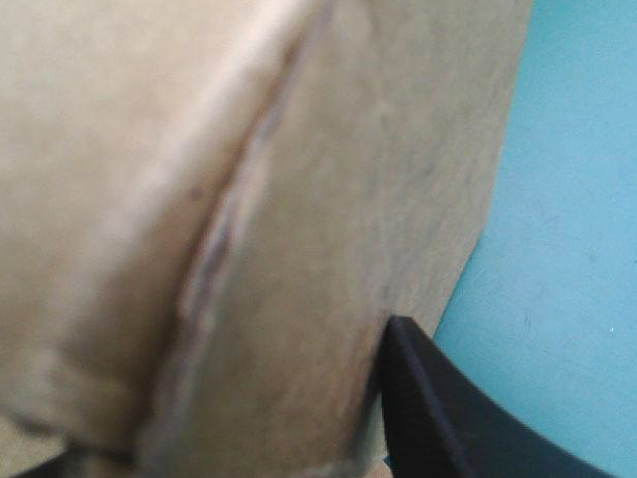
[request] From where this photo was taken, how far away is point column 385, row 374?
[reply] Around 0.114 metres.
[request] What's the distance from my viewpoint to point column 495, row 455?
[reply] Around 0.069 metres.
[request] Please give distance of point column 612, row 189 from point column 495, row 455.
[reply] Around 0.192 metres.
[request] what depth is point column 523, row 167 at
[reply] Around 0.234 metres.
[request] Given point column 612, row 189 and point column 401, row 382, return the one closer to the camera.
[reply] Point column 401, row 382.
